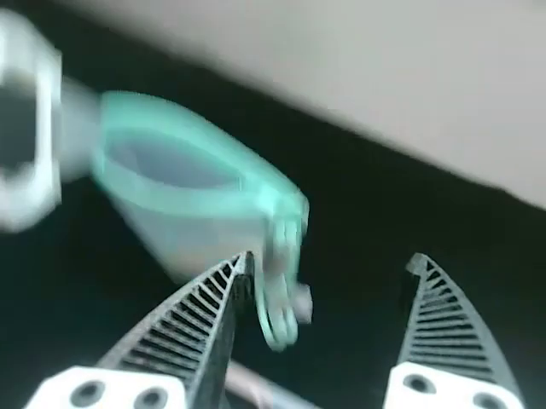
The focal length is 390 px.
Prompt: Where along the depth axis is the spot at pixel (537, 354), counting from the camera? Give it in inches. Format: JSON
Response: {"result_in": 14.3}

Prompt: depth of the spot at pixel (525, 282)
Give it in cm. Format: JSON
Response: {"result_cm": 40.3}

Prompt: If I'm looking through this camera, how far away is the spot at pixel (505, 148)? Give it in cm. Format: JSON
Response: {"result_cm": 42.3}

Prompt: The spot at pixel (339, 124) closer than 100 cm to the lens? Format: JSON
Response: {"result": true}

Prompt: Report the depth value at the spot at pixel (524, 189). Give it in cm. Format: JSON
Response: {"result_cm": 44.9}

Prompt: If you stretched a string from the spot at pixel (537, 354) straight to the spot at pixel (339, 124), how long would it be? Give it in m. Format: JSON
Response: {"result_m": 0.322}

